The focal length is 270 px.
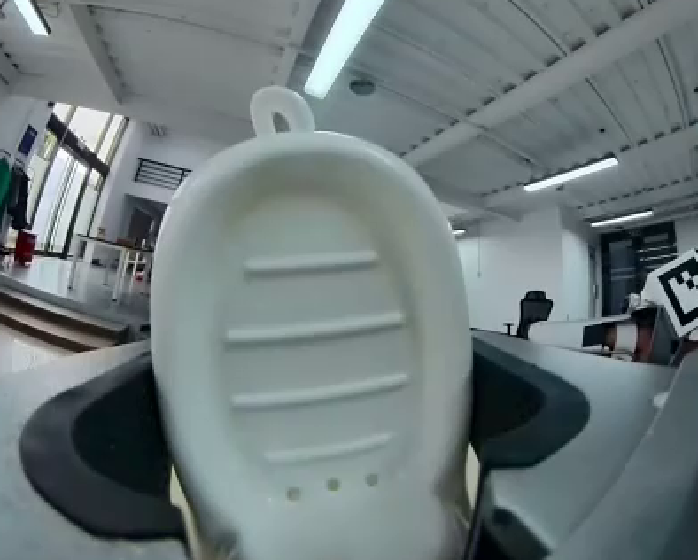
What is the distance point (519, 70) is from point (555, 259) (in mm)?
3661

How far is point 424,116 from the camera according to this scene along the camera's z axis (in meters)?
2.35

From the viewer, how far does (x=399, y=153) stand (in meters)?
3.21

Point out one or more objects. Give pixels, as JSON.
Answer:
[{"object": "soap dish", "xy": [316, 344]}]

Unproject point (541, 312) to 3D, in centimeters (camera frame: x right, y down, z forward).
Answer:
(267.3, 57.6, 348.0)

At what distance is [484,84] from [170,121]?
332.5cm

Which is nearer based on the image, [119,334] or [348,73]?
[348,73]

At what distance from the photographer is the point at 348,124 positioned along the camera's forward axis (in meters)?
2.65

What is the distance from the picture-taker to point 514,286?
15.864ft

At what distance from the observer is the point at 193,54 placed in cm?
151.6

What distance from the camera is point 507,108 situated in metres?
1.85

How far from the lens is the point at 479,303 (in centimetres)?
545.1

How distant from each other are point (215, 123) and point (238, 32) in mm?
1378

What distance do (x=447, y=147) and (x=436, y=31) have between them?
1428 mm

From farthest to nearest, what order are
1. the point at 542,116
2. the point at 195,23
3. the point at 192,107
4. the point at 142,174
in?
the point at 142,174 → the point at 192,107 → the point at 542,116 → the point at 195,23

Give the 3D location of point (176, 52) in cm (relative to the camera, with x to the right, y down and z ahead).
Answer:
(-151.5, -192.3, 146.7)

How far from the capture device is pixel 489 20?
1.15 m

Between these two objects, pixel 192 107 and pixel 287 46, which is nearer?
pixel 287 46
